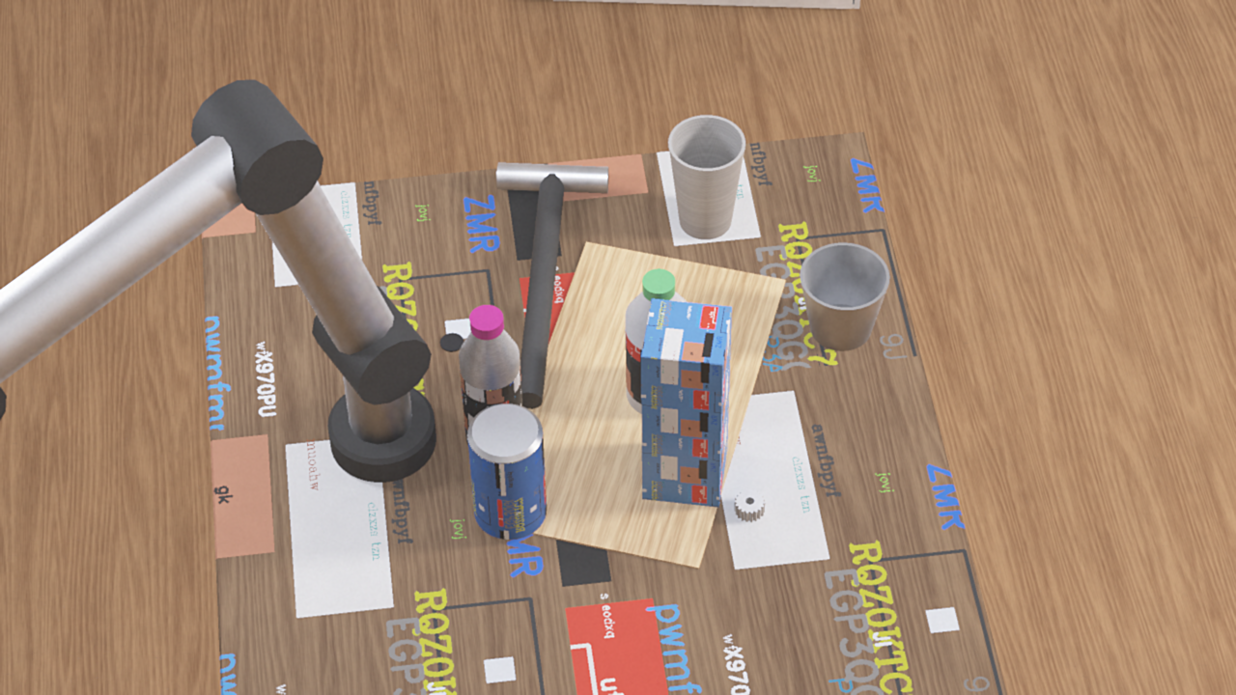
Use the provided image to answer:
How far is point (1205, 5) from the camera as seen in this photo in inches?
163.62

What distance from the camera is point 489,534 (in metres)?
2.529

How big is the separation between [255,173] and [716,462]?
21.11 inches

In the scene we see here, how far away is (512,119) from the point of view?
402.1 centimetres

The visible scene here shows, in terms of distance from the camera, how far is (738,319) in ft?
8.844

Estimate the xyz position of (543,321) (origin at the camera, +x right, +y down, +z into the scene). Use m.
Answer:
(-0.071, -0.024, 2.665)

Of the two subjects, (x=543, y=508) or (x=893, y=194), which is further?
(x=893, y=194)

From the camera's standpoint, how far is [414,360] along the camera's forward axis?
8.135ft

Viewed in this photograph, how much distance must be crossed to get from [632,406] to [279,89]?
1585mm

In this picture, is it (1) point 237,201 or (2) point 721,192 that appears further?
(2) point 721,192

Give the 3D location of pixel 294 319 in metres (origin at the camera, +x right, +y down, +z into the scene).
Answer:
(-0.312, -0.027, 2.704)

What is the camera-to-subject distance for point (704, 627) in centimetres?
247.1

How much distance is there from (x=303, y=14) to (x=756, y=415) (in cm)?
174.4

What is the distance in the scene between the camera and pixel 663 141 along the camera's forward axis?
3990 mm

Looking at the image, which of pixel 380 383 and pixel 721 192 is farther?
pixel 721 192

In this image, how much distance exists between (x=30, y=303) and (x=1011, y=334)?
1.886m

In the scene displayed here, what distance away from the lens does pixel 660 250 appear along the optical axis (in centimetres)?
275.6
